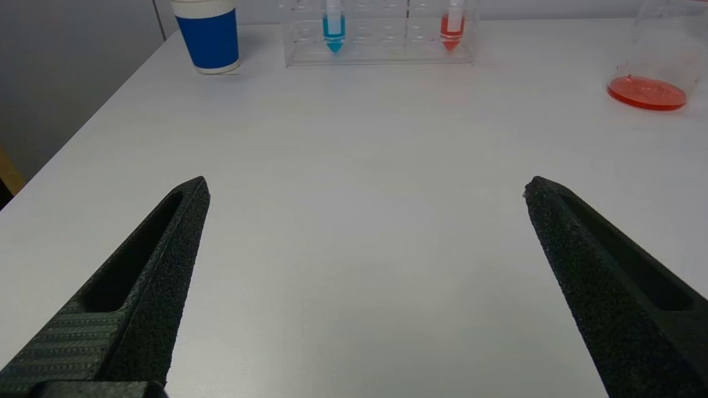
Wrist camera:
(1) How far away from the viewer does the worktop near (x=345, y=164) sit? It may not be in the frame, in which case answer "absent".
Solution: 35.3 centimetres
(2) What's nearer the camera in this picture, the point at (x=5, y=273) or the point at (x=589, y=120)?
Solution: the point at (x=5, y=273)
